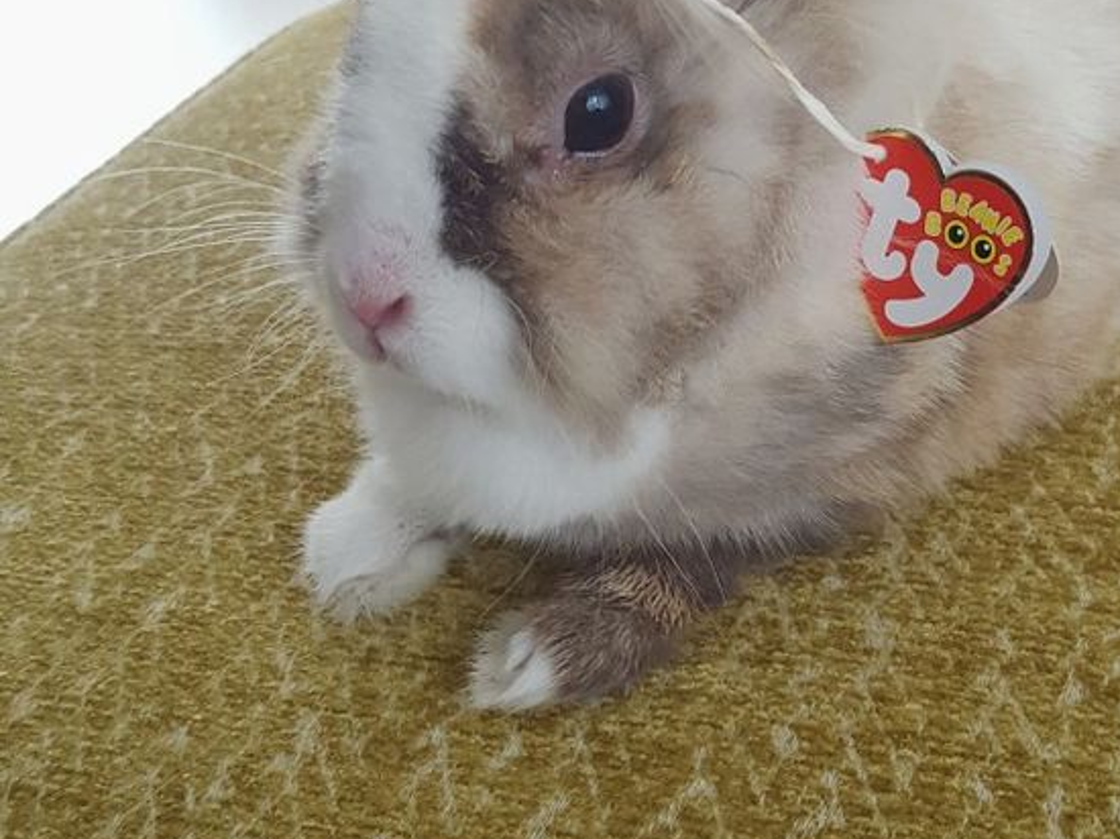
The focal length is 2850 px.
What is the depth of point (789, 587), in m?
0.627
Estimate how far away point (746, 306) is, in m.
0.563
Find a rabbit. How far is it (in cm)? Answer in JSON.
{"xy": [664, 147], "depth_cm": 54.3}
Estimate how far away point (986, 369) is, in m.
0.637
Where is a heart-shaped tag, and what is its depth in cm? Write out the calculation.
Location: (943, 239)
Endpoints: (870, 133), (992, 310)
Size in the image = sqrt((992 - 870)**2 + (310 - 133)**2) = 215 px
Actual size ~ 4.4 cm
Distance = focal length * actual size / size in the image = 2850 * 4.4 / 215 = 58.3 cm
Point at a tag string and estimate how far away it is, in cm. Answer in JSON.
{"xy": [787, 76], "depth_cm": 54.1}
